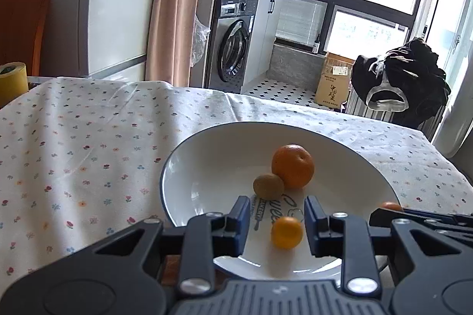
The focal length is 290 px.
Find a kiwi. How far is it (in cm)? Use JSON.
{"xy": [268, 185], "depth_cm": 25.2}
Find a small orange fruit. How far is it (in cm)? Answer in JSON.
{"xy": [286, 233], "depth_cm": 20.6}
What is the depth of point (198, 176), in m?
0.246
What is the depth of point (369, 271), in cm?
6.4
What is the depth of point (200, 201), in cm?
22.6
